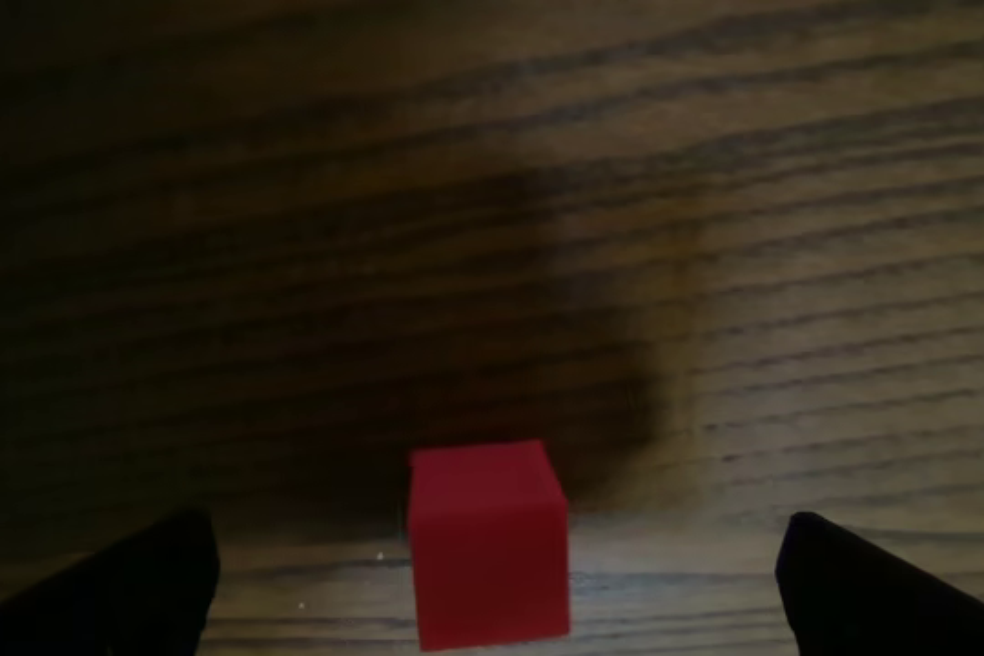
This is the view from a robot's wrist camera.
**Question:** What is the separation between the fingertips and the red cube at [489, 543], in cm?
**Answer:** 0.4

